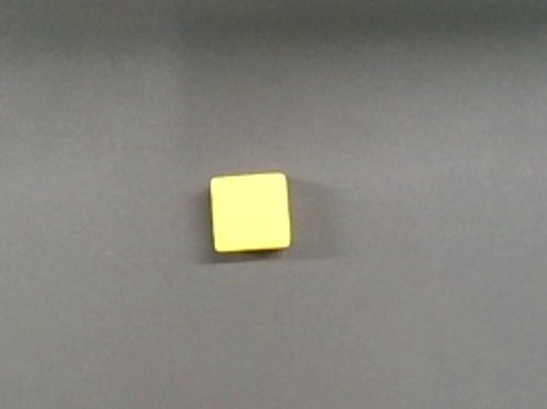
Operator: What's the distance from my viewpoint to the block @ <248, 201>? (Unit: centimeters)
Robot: 52.1 cm.
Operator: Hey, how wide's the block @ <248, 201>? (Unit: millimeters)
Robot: 51 mm.
